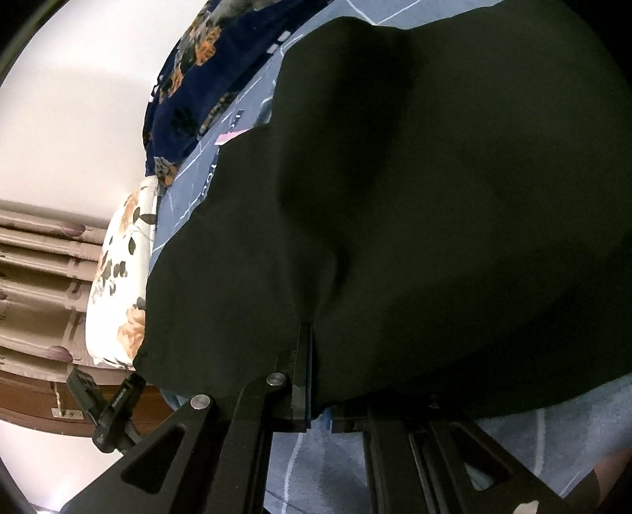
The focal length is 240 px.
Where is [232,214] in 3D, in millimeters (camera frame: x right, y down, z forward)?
(-71, -46, 198)

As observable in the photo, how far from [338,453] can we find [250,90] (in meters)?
0.411

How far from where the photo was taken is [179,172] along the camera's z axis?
17.67 inches

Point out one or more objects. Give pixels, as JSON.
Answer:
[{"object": "black fabric", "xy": [435, 197]}]

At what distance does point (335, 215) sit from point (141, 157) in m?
0.825

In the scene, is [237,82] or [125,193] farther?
[125,193]

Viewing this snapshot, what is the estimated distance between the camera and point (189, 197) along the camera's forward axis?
372mm

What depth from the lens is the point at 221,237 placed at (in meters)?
0.200

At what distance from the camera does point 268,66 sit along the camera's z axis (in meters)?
0.255

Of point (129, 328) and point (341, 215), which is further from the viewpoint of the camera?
point (129, 328)

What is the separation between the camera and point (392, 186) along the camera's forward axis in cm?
10.6

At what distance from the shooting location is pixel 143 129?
458 millimetres

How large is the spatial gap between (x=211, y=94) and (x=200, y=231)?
27.9 cm

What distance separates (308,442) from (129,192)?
1.023m

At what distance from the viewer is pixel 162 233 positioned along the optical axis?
494mm

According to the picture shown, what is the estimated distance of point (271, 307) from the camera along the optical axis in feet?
0.473

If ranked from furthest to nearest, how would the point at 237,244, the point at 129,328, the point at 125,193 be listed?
the point at 125,193
the point at 129,328
the point at 237,244

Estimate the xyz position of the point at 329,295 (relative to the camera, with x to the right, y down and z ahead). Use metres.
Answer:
(0.007, 0.013, 0.116)
